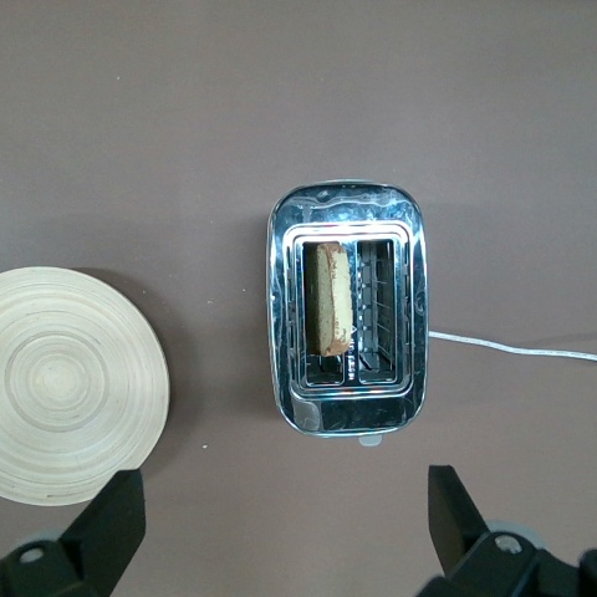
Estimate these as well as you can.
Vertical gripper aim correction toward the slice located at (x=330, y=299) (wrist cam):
Up.
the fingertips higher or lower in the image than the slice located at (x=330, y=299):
Lower.
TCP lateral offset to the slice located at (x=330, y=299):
Right by 0.023 m.
